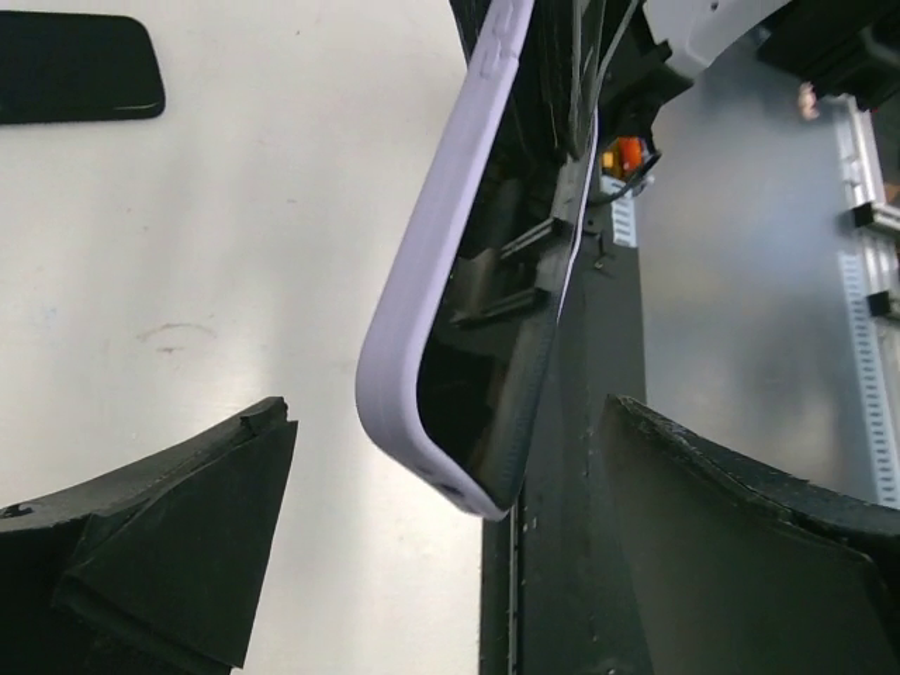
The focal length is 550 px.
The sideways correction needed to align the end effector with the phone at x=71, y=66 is 260 millimeters left.
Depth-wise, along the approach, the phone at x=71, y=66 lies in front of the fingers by 293 millimeters.
